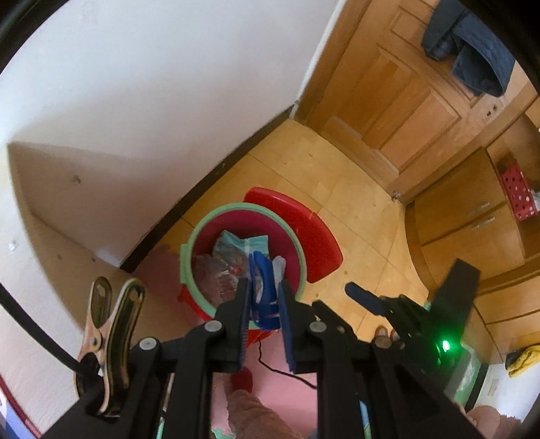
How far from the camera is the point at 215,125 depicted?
0.676 metres

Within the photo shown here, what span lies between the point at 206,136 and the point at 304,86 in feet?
2.605

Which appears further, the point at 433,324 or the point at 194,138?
the point at 194,138

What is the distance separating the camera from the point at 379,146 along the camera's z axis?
1.089m

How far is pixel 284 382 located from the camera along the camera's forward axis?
707mm

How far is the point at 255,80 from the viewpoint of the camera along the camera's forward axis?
0.671m

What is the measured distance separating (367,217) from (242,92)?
0.921m

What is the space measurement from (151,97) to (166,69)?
0.072 metres

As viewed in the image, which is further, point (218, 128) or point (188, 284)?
point (218, 128)

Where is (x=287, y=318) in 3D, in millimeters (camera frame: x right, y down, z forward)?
(8, 42, 83)

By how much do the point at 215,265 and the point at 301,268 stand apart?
0.204 meters

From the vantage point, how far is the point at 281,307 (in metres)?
0.097

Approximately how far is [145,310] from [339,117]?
1309 millimetres

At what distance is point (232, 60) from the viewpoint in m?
0.483

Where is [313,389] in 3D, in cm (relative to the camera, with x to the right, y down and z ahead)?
(20.1, 74.9, 71.2)

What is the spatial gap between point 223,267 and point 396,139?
1.111m

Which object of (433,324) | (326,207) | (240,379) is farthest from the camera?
(326,207)

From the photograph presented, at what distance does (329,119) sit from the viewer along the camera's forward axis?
1181 mm

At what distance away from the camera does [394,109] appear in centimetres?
86.8

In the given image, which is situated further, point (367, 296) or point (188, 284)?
point (188, 284)

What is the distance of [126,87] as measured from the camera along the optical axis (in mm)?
279

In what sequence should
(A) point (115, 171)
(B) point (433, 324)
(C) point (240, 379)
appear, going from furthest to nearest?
(C) point (240, 379) → (A) point (115, 171) → (B) point (433, 324)

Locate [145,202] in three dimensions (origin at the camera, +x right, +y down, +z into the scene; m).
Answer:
(-0.390, -0.059, 0.592)
